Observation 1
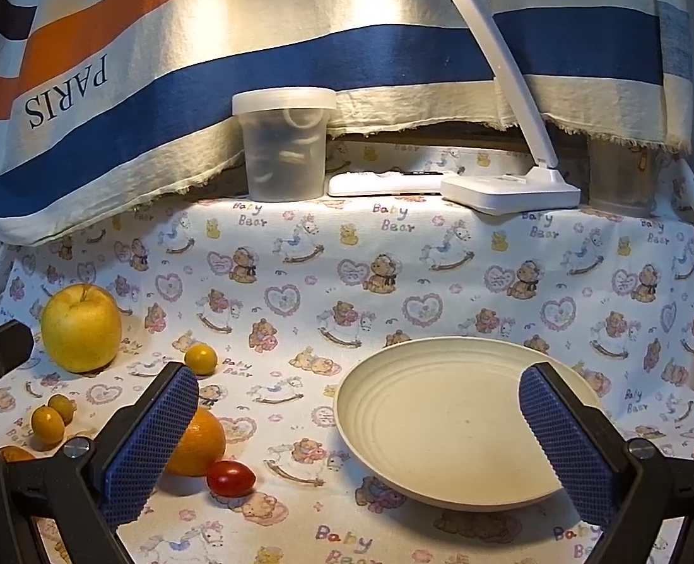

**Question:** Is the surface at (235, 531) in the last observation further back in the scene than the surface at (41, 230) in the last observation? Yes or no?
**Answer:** No.

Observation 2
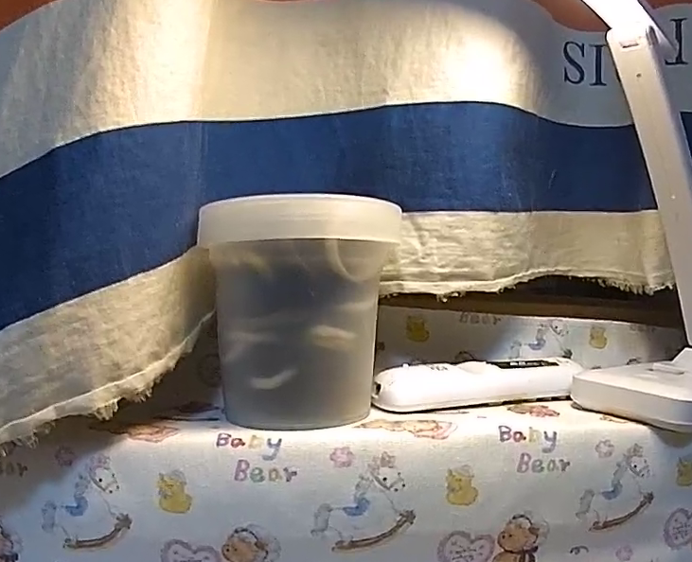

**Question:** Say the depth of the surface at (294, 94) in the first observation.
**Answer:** 311 mm.

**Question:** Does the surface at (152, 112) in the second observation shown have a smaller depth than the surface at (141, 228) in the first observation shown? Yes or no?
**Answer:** Yes.

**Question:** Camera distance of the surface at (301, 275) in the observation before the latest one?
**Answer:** 356 mm.

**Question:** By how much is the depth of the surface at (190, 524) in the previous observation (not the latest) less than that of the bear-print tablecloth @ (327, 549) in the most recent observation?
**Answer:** 67 mm.

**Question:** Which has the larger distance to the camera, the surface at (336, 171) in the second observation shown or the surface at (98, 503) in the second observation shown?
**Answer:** The surface at (336, 171) in the second observation shown.

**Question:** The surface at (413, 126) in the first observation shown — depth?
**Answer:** 368 mm.

